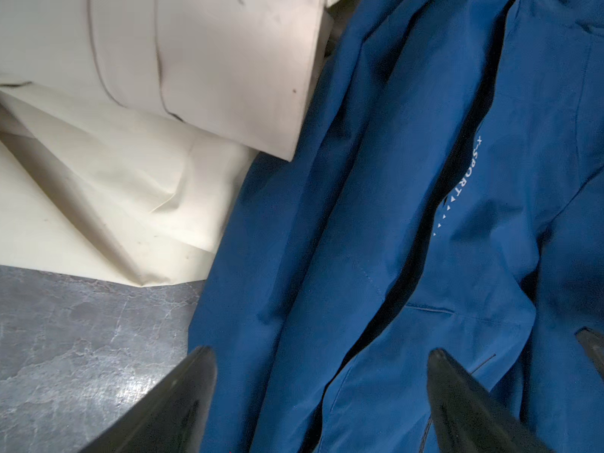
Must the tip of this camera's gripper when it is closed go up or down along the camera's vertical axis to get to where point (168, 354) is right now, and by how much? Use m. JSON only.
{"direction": "down", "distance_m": 0.046}

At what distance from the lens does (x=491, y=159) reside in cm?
18.8

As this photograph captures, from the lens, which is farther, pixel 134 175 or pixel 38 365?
pixel 38 365

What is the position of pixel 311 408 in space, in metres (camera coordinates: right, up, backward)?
(0.006, -0.102, -0.155)

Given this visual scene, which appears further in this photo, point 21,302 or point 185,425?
point 21,302

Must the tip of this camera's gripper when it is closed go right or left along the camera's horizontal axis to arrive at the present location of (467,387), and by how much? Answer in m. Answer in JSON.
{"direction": "right", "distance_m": 0.041}

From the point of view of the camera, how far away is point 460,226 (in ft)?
0.630

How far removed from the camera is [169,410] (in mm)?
72

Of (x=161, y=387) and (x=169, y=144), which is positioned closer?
(x=161, y=387)

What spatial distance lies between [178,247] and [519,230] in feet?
0.923

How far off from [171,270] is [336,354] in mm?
139

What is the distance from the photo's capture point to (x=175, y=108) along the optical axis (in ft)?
0.366

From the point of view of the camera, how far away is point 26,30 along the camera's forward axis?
96 millimetres

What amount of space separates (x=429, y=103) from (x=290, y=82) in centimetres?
7.7

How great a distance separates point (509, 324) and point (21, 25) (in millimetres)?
338

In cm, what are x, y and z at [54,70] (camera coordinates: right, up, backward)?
(-9.5, 5.7, -10.3)

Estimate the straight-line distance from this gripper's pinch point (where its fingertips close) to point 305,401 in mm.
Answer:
72

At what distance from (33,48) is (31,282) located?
0.499ft

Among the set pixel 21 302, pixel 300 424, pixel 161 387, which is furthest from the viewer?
pixel 21 302

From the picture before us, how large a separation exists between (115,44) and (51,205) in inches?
4.49

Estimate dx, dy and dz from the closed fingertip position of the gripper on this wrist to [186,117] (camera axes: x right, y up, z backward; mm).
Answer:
(-58, 94, -20)

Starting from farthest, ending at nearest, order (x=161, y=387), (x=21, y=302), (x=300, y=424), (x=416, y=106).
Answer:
(x=21, y=302) > (x=300, y=424) > (x=416, y=106) > (x=161, y=387)

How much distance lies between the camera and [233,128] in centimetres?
11.7

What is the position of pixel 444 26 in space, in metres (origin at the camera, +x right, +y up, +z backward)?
(0.075, 0.099, -0.126)

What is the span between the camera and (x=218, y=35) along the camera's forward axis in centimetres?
9.6

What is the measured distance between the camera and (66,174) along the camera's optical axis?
180 millimetres

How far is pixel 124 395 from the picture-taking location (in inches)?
7.93
